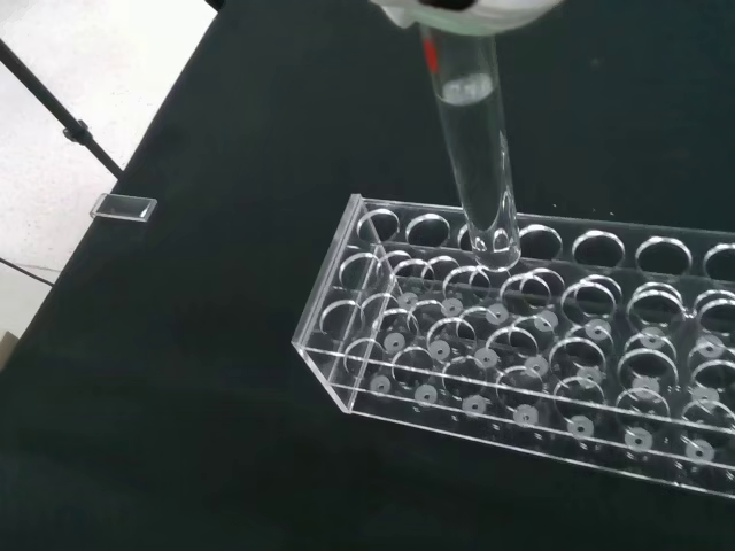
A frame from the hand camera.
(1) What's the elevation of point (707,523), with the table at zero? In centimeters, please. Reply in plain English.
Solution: Its height is 0.0 cm.
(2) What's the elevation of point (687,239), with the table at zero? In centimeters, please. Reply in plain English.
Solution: Its height is 6.9 cm.
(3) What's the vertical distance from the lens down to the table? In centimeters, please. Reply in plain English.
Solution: It's 31.0 cm up.
